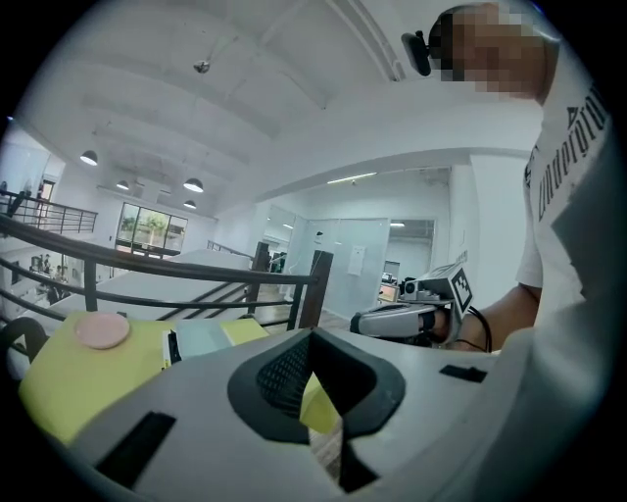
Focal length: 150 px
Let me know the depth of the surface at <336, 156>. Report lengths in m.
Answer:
Looks like 1.57 m.
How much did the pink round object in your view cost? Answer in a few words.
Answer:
Can't tell from the photo.
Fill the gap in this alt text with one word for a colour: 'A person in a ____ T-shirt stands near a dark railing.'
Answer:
White
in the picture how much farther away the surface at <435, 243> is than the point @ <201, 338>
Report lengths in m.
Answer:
Something like 1.95 m.
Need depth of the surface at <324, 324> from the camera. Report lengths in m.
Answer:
That's 3.05 m.
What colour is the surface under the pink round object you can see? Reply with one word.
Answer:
Yellow
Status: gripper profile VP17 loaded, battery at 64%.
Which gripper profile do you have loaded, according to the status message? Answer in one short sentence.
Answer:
The loaded gripper profile is VP17.
